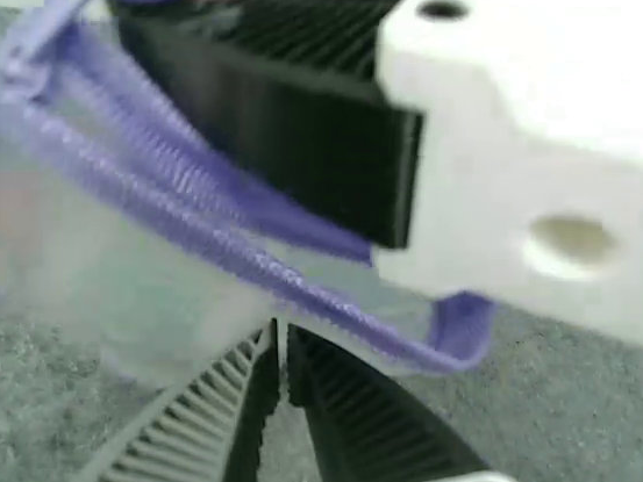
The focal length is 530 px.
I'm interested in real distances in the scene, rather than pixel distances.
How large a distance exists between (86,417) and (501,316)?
0.29m

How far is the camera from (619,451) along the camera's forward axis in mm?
391

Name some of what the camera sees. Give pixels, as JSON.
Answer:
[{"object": "clear pouch", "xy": [101, 260]}, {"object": "purple zipper", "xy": [184, 191]}]

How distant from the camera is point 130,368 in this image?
10.17 inches

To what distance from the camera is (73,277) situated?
264mm

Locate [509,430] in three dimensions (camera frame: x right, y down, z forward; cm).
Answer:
(12.3, 12.4, 34.9)

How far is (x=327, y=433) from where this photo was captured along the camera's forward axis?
0.314 feet

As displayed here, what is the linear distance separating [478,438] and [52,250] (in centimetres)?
27.1

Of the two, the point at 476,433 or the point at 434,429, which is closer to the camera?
the point at 434,429

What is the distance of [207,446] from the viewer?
0.284 ft

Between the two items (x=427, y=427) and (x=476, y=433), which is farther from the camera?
(x=476, y=433)

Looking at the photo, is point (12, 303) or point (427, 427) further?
point (12, 303)

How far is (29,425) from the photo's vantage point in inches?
8.86

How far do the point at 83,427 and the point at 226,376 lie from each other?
16.2cm

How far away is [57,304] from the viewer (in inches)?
10.11

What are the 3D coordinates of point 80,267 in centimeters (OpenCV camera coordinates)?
(-12.1, 1.3, 26.6)

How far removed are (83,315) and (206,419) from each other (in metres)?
0.19

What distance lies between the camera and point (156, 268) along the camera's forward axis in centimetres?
27.8
